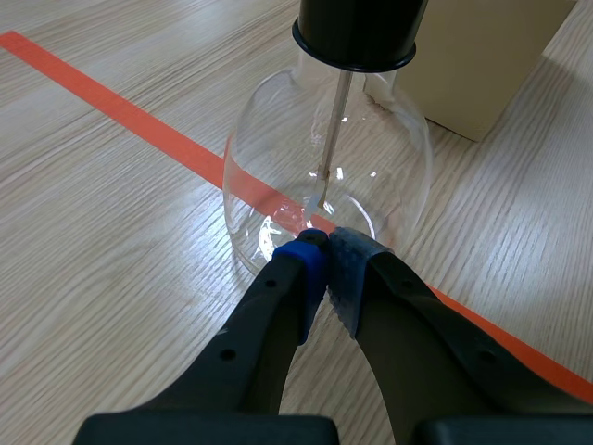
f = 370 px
I need the actual distance from the thin rod near <335, 130> to the spot at <488, 253>, not the on-screen one. A rough figure will do. Write numbers in words.
=> Fourteen centimetres.
What is the distance between the camera and the spot at <182, 144>? A rough figure will do. Write numbers in words.
=> Twenty-four centimetres.
How far does the spot at <312, 126> sit from the spot at <461, 267>? A rough figure will do. Write numbers in words.
=> Thirteen centimetres.
Estimate how far from the lens the spot at <461, 267> is. A rough figure will do. Write numbers in words.
=> Twenty-one centimetres.
